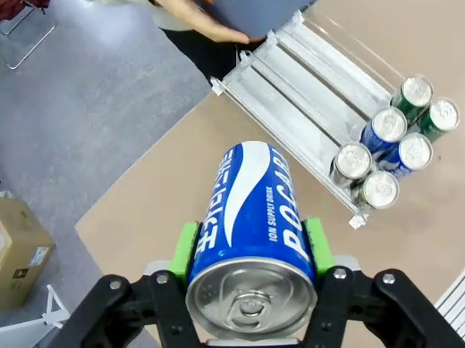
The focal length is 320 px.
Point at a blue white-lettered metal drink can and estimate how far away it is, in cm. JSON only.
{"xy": [250, 292], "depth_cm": 10.4}
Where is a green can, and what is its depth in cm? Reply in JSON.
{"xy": [411, 98], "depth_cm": 43.1}
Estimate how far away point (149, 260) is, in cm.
55.7
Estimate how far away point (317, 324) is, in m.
0.082
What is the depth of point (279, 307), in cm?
10.7
